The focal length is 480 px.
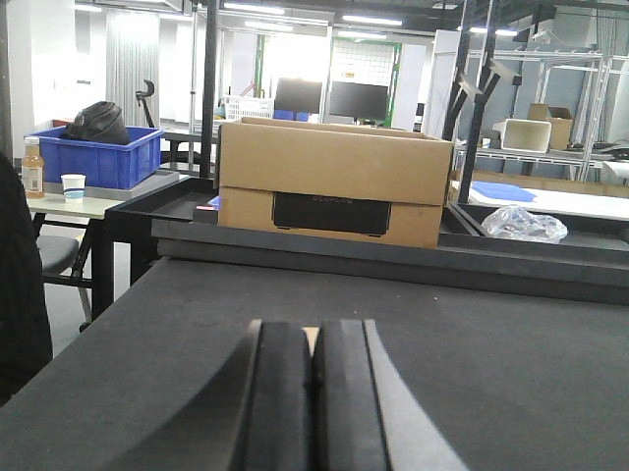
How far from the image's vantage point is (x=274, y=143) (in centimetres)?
97.5

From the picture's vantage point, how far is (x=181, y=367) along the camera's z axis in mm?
644

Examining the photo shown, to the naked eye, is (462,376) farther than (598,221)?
No

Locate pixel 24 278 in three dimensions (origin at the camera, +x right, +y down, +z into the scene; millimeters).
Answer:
(-605, 138, 1080)

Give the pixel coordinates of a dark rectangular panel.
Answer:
(331,215)

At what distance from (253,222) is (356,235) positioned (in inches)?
8.70

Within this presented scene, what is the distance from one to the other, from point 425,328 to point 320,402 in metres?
0.78

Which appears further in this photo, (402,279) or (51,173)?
(51,173)

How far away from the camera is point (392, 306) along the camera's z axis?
2.907 feet

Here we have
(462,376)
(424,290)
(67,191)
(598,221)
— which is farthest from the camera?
(598,221)

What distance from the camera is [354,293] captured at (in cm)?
92.6

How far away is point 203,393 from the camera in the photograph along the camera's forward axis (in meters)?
0.09

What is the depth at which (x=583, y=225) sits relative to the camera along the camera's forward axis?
1.96m

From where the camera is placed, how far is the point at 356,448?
71 mm

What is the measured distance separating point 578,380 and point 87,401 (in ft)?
2.16

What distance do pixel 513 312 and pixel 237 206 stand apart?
0.58 m

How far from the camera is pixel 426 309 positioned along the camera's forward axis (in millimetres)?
889

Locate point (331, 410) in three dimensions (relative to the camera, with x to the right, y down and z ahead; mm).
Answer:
(5, 32, 80)
